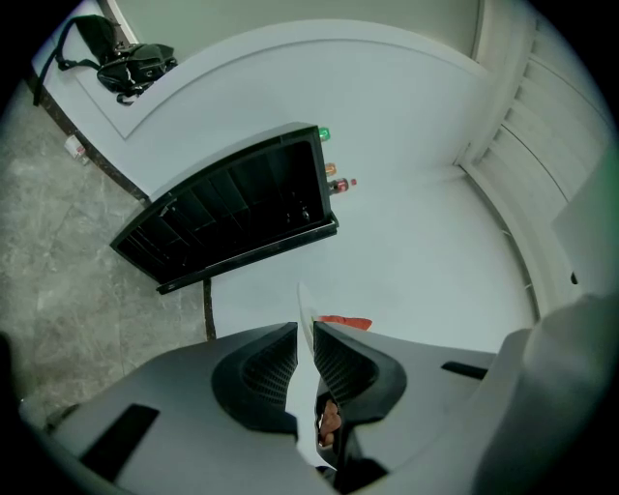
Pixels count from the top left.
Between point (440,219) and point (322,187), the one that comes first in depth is point (322,187).
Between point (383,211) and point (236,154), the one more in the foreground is point (236,154).
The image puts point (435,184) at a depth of 107.3 cm.
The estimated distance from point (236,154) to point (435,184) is 162.5 cm.
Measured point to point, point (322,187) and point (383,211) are 74.1 cm apart.
